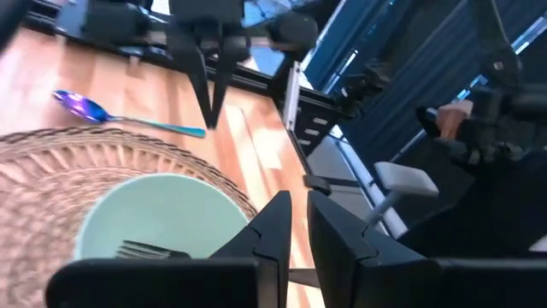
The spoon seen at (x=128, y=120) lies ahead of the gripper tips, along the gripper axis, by 31 centimeters.
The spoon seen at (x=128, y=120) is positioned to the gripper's left.
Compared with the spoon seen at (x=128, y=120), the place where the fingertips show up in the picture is lower.
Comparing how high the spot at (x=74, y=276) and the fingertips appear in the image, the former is lower.
